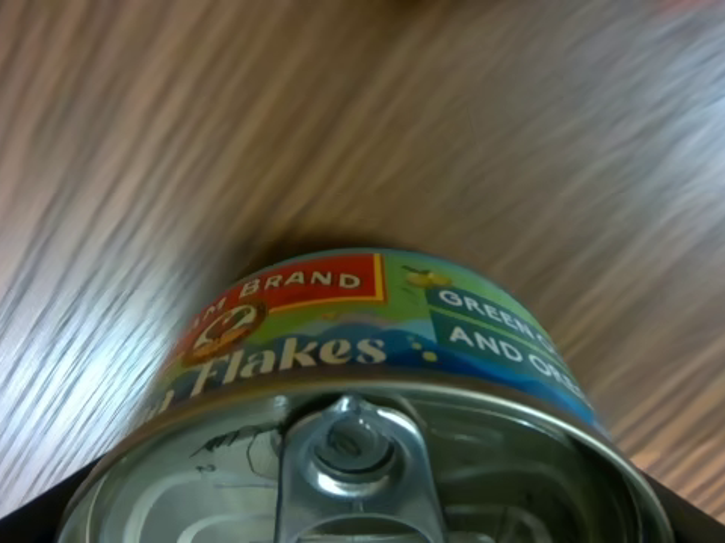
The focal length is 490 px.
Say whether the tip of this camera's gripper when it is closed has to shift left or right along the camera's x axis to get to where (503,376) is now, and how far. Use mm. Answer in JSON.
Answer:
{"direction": "right", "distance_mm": 17}

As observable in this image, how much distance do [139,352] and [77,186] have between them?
31 millimetres

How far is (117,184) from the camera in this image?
0.259 ft

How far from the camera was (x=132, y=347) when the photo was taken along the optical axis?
89 millimetres

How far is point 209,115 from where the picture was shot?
0.075 metres

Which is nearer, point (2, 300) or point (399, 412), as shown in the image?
point (399, 412)

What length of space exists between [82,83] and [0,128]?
16 millimetres

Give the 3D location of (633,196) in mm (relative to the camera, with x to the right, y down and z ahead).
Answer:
(45, -12, 80)

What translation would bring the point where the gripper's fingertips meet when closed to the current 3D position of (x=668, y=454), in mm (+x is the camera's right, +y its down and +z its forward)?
(62, 3, 3)

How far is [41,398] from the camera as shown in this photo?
9.3cm

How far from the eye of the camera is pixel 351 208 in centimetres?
8.0

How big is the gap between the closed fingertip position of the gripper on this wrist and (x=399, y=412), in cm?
4.0

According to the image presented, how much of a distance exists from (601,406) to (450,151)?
5.8cm

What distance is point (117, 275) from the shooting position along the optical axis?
0.084 meters

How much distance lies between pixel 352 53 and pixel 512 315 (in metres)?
0.046

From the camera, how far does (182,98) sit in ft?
0.243

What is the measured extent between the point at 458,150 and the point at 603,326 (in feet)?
0.138

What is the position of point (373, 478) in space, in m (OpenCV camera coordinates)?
(0.001, 0.026, 0.062)

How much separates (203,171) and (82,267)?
28 millimetres

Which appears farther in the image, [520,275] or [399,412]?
[520,275]

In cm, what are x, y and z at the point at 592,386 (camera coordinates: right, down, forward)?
(4.4, 2.2, 9.2)

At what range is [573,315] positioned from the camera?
87mm

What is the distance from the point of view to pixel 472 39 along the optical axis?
7.1 centimetres
